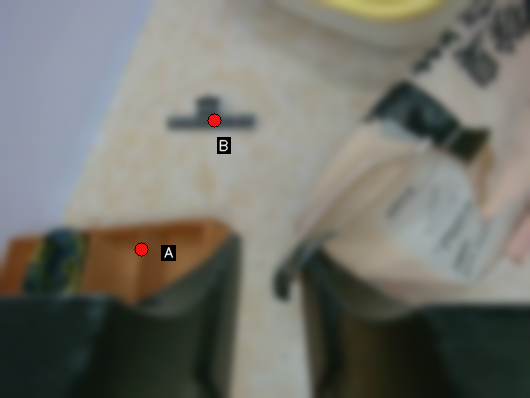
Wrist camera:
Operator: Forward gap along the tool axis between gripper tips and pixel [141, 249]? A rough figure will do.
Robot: approximately 11 centimeters
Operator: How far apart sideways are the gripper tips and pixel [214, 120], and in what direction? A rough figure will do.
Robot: left by 8 centimeters
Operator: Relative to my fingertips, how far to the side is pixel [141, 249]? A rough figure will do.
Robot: left by 15 centimeters
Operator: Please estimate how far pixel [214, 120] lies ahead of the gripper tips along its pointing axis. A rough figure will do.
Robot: approximately 27 centimeters
